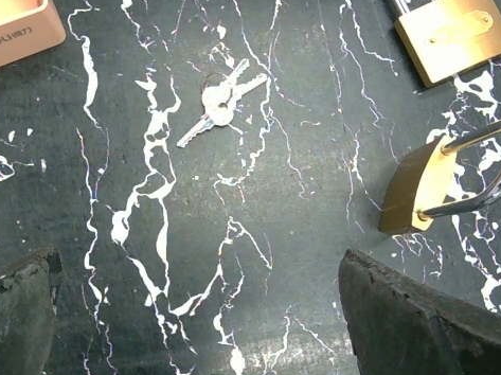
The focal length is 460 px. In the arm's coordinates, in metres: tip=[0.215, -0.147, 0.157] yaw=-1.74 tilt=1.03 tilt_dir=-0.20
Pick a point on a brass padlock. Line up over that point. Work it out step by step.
Brass padlock: pixel (423, 178)
Going straight down, the gripper lands at: (191, 266)
Offset right in the image: about 0.128 m
Offset up in the image: about 0.048 m
Image right, in the arm's axes = (cos(yaw), sin(yaw)) = (cos(-1.74), sin(-1.74)) = (-0.168, -0.986)
Image up, in the arm's axes = (-sin(yaw), cos(yaw)) = (0.986, -0.168)
Move = offset right * image right + offset up * image up = 0.128 * (-0.168, -0.986) + 0.048 * (0.986, -0.168) = (0.026, -0.134) m
Goal = tip + move = (0.215, -0.147) + (0.026, -0.134) = (0.241, -0.281) m
Length of the move = sqrt(0.026^2 + (-0.134)^2) = 0.136 m
Lined up before the move (within 0.02 m)? 0.136 >= 0.02, so no
